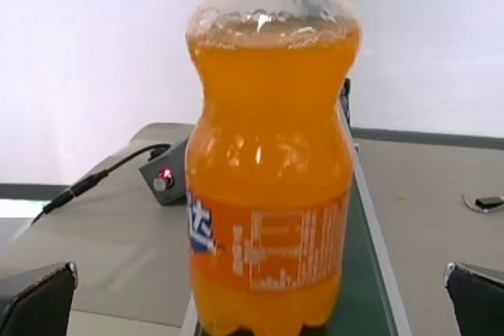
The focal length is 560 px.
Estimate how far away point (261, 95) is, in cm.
18.4
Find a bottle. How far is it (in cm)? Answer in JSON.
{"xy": [271, 154], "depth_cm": 18.8}
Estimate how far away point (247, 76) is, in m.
0.182
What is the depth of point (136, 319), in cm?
35.8
